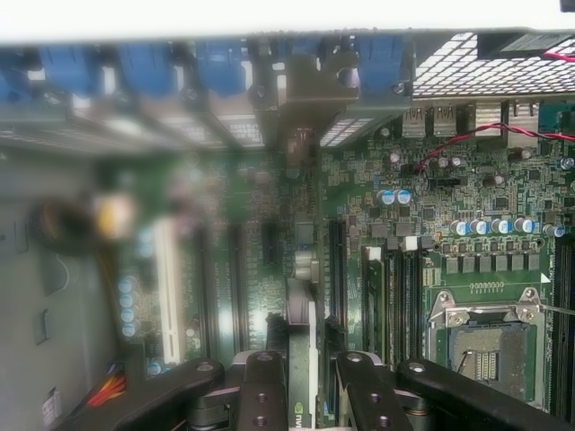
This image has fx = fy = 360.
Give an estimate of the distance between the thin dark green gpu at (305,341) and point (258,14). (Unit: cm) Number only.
10.4

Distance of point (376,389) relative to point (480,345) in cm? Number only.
17.6

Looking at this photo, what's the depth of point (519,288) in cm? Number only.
22.3

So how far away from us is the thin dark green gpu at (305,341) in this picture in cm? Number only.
12.7

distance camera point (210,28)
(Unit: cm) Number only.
6.2

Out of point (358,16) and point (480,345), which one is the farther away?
point (480,345)

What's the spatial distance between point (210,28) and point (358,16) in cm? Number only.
2.6

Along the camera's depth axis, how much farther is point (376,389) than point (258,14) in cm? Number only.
2.3

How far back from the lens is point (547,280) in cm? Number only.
22.3

